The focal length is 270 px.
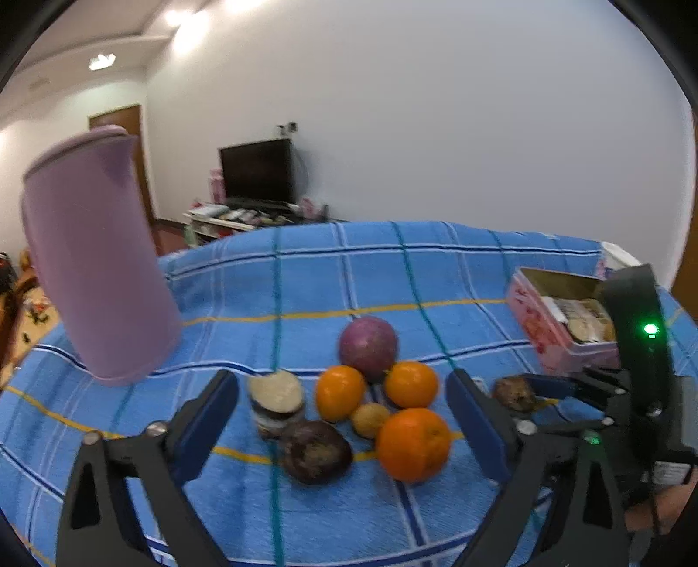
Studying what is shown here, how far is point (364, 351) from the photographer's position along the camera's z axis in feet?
0.619

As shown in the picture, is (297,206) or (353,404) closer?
(353,404)

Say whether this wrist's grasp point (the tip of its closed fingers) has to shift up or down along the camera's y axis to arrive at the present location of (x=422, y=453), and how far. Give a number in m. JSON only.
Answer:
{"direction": "down", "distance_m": 0.048}

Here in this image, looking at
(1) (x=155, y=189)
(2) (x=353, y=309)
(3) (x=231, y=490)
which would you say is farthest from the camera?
(1) (x=155, y=189)

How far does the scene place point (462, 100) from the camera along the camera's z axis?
0.921m

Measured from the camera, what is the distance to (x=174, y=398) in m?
0.174

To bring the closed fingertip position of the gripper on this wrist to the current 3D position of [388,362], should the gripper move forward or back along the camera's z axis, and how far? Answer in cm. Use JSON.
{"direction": "forward", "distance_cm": 6.0}

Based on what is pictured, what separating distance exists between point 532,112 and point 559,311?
1143mm

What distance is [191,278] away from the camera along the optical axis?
30.4 cm

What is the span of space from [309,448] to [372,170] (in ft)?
4.900

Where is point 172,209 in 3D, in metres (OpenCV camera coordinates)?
(-2.297, -1.211, 2.958)

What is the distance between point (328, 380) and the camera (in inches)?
6.96

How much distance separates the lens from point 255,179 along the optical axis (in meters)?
1.687

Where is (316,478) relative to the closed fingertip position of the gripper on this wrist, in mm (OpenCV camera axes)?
(-15, 68, -3)

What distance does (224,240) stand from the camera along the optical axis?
1.070 feet

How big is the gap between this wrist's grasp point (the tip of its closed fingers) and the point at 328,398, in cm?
5.2

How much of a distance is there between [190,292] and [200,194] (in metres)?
2.730

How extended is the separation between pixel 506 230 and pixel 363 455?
4.383 feet

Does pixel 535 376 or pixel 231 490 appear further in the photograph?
pixel 535 376

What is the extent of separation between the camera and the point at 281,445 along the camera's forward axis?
0.139m

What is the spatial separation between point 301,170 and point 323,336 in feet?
5.420

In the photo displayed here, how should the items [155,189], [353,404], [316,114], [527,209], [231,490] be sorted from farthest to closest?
1. [155,189]
2. [316,114]
3. [527,209]
4. [353,404]
5. [231,490]

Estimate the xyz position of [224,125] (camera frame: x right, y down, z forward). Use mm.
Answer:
(-1008, -1489, 1784)

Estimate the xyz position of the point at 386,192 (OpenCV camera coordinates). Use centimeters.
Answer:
(25.0, -59.6, 140.3)

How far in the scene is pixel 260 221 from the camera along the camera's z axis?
1614 millimetres

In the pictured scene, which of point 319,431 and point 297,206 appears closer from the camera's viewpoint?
point 319,431

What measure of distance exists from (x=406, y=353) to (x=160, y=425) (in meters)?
0.209
